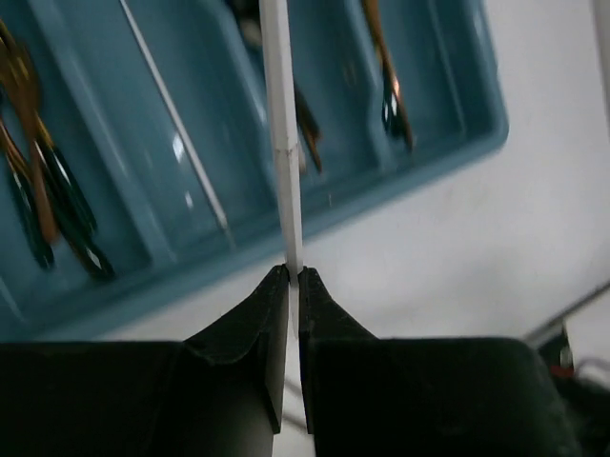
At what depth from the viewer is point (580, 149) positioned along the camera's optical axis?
595mm

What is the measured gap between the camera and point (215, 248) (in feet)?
1.222

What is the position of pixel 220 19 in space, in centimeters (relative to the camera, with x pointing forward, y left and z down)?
(31.7, 7.5, -18.4)

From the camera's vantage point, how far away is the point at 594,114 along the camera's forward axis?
604mm

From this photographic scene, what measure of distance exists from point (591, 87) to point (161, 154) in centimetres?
66.7

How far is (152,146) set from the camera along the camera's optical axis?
34.4 cm

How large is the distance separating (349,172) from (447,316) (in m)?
0.247

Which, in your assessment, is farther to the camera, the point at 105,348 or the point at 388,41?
the point at 388,41

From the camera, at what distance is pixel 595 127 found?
0.605 m

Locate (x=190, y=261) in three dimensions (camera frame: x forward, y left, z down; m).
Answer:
(0.345, 0.109, 0.025)

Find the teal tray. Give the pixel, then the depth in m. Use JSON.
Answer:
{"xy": [448, 157], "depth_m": 0.417}

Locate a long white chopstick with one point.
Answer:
(281,143)

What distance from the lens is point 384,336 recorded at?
0.470 metres

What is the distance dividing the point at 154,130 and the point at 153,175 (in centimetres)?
4.3

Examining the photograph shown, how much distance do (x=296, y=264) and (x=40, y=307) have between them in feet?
0.941

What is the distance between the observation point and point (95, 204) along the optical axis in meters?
0.337

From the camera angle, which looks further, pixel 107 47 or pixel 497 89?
pixel 497 89

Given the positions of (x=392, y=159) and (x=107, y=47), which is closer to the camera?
(x=107, y=47)

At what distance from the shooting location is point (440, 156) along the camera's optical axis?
42.6 cm
